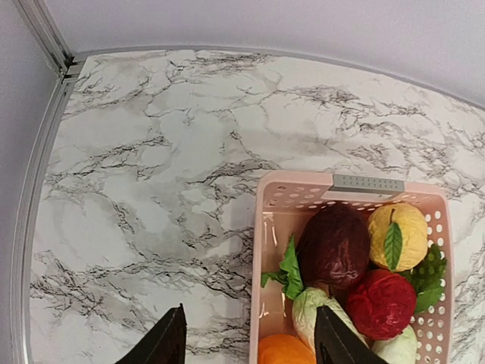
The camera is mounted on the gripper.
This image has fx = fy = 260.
What horizontal direction, left or right, takes the yellow fruit at (410, 219) to the pink lattice basket at (290, 196) in this picture? Format: JSON

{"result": "left"}

Relative to the gripper, is the red ball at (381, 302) on the left side? Format: JSON

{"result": false}

Considering only the vertical axis of the image, is the red ball down or up from the yellow fruit at (410, 219)? Format: JSON

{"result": "down"}

Relative to the photo, should the red ball be pushed down or up so it arrives at the pink lattice basket at (290, 196)? Format: JSON

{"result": "up"}

